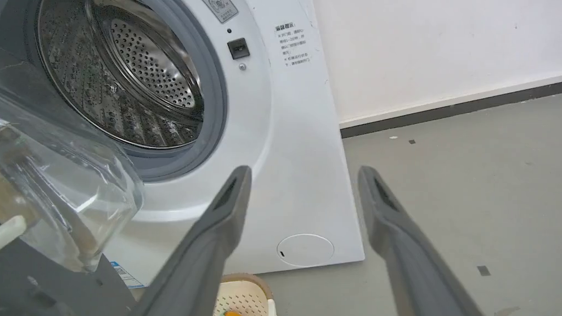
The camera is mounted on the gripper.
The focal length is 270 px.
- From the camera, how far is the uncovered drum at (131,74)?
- Somewhere near 78.1 cm.
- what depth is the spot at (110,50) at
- The camera is 74.5 cm from the spot at (110,50).
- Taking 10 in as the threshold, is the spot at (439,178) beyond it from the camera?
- yes
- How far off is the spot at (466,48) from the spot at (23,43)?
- Around 100.4 cm.
